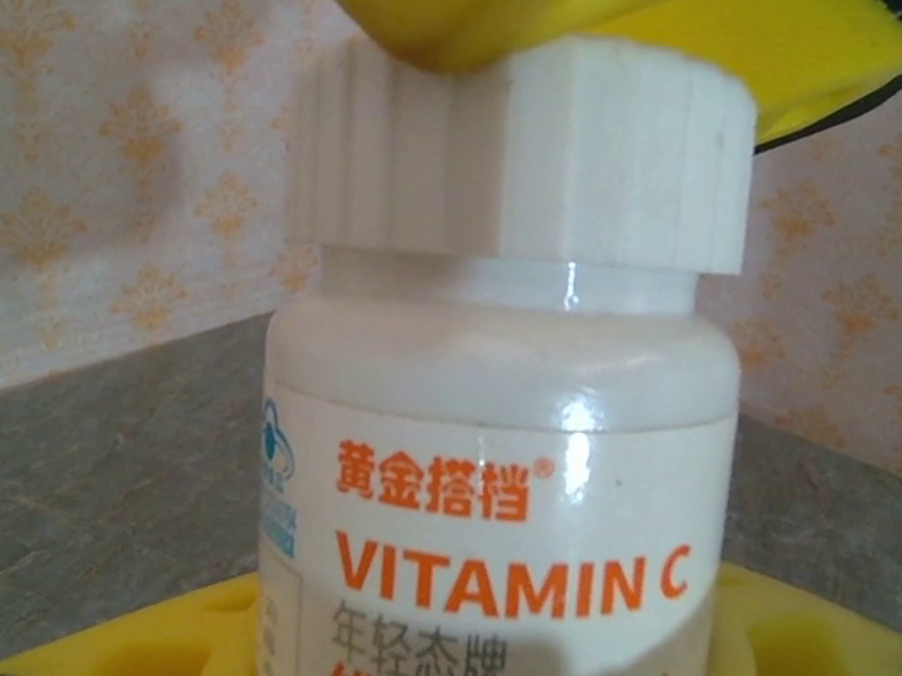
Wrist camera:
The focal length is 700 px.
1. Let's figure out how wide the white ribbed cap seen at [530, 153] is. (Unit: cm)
1.4
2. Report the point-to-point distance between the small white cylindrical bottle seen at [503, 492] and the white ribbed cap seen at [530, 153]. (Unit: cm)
2.3
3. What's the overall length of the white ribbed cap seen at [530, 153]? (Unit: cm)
3.8
